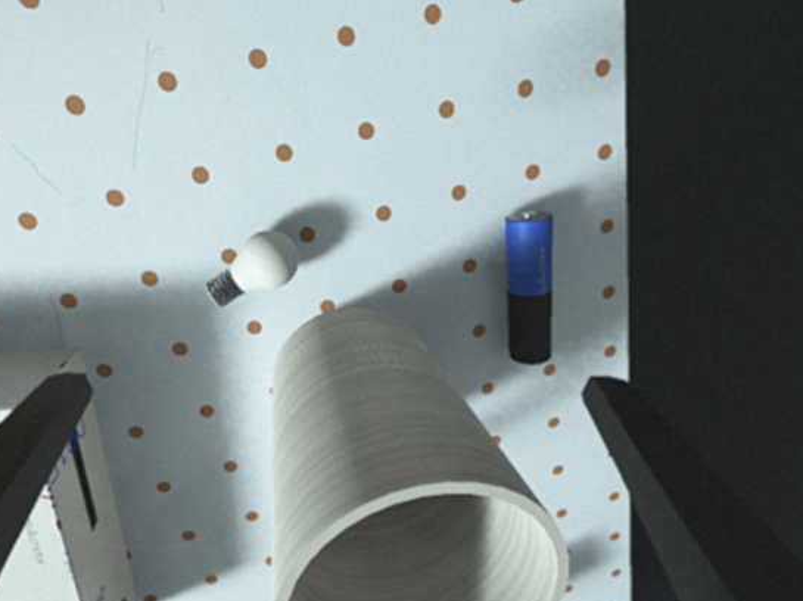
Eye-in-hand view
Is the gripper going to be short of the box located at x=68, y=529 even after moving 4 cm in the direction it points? No.
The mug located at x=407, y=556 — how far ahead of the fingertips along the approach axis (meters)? Approximately 0.011 m.
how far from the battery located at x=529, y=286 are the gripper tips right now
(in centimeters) Approximately 12.9 cm.
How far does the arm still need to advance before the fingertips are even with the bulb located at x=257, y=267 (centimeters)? Approximately 7.8 cm.
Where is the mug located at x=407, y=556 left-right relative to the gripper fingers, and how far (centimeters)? Right: 2.3 cm.
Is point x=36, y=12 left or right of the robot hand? Left.
